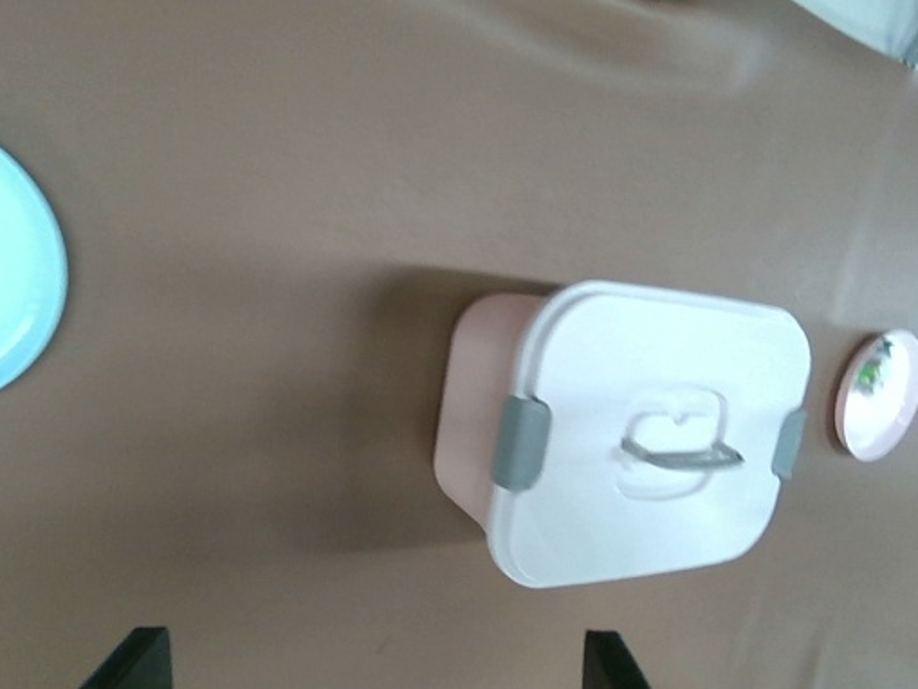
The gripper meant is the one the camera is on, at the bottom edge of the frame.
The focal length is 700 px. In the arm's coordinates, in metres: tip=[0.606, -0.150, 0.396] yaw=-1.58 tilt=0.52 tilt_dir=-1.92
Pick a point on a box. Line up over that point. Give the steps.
Box: at (630, 422)
Where the gripper would land: (141, 373)
Gap right in the image ≈ 0.332 m
Gap up in the image ≈ -0.053 m
Image right, in the arm's axes = (cos(yaw), sin(yaw)) = (cos(-1.58), sin(-1.58)) = (-0.009, -1.000)
Image up, in the arm's axes = (-sin(yaw), cos(yaw)) = (1.000, -0.009)
Move = gap right × image right + gap up × image up = 0.332 × (-0.009, -1.000) + (-0.053) × (1.000, -0.009) = (-0.056, -0.332) m
Goal = tip + move = (0.606, -0.150) + (-0.056, -0.332) = (0.550, -0.482) m
Length of the move = √((-0.056)² + (-0.332)²) = 0.337 m
Lined up to begin with (within 0.02 m)? 0.337 ≥ 0.02, so no
